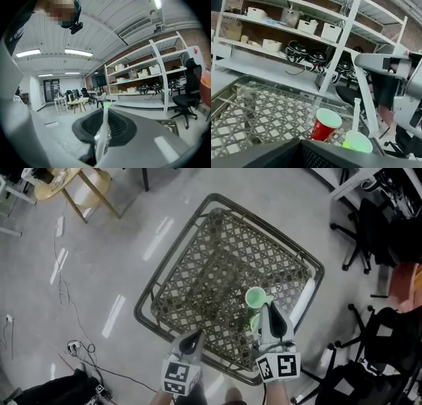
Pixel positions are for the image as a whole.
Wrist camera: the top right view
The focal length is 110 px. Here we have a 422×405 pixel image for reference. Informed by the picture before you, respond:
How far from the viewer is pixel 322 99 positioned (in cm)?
61.6

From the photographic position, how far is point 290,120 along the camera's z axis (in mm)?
380

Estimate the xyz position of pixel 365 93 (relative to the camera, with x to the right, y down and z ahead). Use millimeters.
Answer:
(99, 19, 230)

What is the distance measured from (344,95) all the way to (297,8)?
1.637 meters

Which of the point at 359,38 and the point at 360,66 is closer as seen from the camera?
the point at 360,66

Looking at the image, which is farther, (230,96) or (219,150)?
(230,96)

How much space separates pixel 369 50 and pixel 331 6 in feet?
4.079

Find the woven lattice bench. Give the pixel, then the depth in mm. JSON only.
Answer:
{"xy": [245, 119], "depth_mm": 295}

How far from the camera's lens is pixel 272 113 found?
0.373 m

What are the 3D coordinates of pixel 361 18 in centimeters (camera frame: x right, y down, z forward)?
(97.1, -137.3, 221.1)

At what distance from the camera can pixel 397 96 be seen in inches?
6.88

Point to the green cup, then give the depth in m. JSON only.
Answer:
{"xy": [357, 142], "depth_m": 0.263}

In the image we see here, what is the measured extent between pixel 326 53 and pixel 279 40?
0.982 meters

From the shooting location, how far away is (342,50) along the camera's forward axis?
1733mm

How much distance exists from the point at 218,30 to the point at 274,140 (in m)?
2.052

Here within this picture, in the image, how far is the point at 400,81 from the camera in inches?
7.43

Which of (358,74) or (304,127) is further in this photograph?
(304,127)

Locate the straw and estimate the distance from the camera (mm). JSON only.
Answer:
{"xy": [355, 116], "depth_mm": 292}

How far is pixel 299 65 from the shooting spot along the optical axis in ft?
7.895

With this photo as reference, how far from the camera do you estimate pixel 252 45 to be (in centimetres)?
155.5
